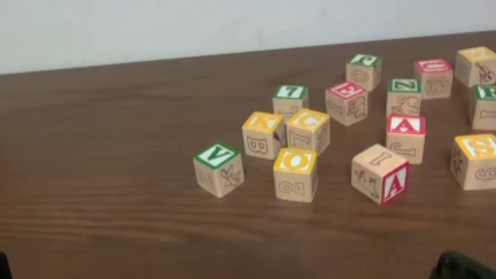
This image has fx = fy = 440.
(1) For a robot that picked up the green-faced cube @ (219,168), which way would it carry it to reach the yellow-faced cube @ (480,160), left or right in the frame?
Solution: right
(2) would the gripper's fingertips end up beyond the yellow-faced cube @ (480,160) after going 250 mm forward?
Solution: yes
